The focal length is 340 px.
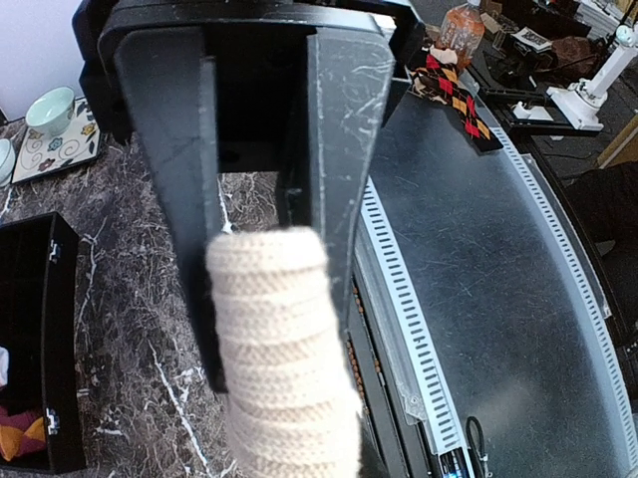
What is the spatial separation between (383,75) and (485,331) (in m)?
0.471

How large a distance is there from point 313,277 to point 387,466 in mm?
415

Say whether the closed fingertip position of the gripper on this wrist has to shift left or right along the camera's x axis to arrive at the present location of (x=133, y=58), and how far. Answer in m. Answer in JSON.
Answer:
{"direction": "left", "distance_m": 0.040}

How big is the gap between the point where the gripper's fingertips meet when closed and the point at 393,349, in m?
0.360

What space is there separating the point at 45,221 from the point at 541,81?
3.385 m

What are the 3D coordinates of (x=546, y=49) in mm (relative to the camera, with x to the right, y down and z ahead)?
(2066, -1673, 2170)

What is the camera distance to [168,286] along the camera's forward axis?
44.2cm

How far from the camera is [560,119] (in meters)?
0.712

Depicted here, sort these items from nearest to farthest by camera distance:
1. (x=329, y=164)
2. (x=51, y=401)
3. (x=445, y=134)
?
1. (x=329, y=164)
2. (x=51, y=401)
3. (x=445, y=134)

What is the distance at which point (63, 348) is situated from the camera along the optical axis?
0.353 meters

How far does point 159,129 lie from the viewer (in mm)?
61

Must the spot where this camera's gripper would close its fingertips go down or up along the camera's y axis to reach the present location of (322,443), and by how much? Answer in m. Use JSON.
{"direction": "up", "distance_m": 0.020}

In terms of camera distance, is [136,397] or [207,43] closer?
[207,43]

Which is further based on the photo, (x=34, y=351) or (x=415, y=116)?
(x=415, y=116)

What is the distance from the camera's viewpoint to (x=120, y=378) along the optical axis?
0.374 m

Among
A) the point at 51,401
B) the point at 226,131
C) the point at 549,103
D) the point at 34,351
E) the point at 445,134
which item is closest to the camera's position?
the point at 226,131

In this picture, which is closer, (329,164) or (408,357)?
(329,164)

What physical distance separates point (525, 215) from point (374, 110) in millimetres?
615

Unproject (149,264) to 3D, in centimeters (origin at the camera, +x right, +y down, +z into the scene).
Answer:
(-23.3, 3.5, 45.4)

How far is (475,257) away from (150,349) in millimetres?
494

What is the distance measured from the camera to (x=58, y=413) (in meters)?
0.295

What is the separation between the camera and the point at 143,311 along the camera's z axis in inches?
16.59

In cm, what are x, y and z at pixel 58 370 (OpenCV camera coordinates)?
(-31.5, 16.3, 32.5)

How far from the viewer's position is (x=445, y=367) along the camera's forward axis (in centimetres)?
41.4

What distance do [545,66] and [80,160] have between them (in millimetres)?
3343

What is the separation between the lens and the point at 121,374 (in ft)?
1.236

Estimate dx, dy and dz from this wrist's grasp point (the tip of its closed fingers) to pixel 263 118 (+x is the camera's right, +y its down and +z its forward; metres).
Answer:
(-0.017, -0.092, 0.007)
